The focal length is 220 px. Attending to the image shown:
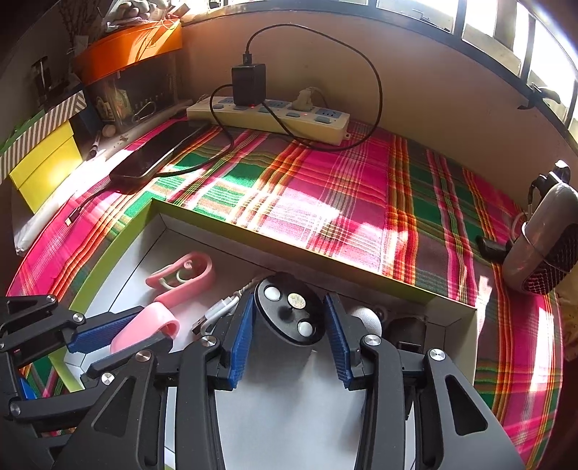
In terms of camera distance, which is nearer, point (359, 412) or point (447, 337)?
point (359, 412)

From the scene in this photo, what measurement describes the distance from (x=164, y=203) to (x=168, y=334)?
90 millimetres

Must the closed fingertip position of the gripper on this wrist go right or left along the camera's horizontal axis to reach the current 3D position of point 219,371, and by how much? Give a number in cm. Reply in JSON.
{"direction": "left", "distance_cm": 2.5}

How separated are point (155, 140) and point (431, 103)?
42.9cm

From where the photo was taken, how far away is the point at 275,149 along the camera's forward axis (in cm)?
24.9

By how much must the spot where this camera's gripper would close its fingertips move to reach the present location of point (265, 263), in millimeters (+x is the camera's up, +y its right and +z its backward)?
(23, -15, -15)

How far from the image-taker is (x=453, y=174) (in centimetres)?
26.2

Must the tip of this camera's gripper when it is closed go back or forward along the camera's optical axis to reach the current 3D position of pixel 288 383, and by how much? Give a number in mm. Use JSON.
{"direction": "back", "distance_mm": 21}

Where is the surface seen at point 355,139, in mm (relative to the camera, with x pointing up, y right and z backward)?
(148, 97, -285)

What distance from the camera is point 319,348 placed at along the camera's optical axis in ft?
0.396

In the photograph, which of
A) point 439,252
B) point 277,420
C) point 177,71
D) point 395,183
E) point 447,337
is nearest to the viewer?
point 277,420

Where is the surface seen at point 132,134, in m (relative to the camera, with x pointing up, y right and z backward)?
(0.207, -0.297, -0.312)

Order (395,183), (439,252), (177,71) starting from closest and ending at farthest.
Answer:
(439,252) < (395,183) < (177,71)

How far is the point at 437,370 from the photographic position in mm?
56

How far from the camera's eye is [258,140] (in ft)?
0.866

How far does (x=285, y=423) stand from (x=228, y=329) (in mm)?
69

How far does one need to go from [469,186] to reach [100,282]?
0.447m

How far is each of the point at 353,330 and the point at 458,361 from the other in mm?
89

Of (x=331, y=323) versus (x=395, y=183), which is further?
(x=395, y=183)

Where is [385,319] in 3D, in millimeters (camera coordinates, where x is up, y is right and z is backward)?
(-47, 60, -121)

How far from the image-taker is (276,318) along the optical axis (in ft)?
0.357

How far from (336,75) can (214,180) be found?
0.913ft

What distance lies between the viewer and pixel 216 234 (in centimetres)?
14.2

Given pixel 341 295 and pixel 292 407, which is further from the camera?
pixel 341 295

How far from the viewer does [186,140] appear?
24.8 cm

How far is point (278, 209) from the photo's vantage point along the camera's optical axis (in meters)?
0.185

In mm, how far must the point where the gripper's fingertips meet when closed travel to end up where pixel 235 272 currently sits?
44
